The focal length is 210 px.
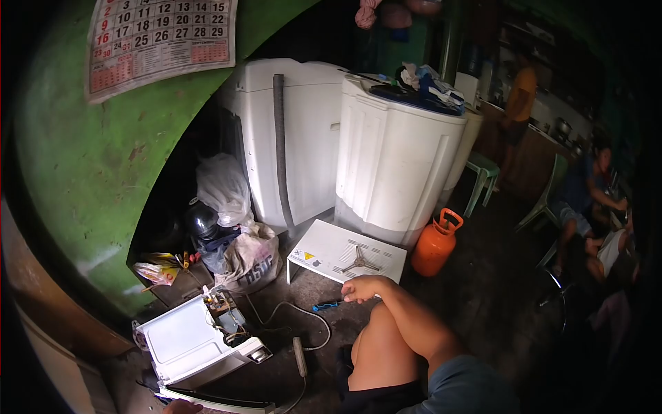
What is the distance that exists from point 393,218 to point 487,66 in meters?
2.127

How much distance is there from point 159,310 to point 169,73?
96.7 cm

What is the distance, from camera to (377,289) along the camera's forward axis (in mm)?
487

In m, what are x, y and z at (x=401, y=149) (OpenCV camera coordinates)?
(0.260, -0.185, 0.678)

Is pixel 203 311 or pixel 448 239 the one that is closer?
pixel 203 311

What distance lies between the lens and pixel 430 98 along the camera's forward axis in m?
0.705

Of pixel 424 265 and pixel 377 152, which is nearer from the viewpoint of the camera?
pixel 377 152

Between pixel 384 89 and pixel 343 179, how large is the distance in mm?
461

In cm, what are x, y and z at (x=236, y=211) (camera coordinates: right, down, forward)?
(-37.9, 3.1, 85.2)

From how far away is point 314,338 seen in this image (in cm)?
76.9

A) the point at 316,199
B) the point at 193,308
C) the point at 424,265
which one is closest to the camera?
the point at 193,308

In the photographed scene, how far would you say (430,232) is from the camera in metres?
0.944

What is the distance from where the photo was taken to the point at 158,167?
49.0 centimetres

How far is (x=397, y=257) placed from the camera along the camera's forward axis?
0.850m

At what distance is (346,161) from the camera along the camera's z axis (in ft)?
3.073

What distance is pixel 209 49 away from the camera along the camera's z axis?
0.382m

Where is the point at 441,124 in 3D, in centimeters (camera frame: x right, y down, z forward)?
(39.0, -26.7, 60.0)

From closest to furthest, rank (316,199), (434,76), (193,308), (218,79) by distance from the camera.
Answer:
(218,79) < (193,308) < (434,76) < (316,199)

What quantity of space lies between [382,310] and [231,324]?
513 mm

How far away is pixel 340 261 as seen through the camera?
0.833 meters

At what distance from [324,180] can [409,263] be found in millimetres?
666

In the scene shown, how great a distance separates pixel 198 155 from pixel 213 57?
2.020ft

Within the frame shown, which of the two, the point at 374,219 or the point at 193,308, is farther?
the point at 374,219
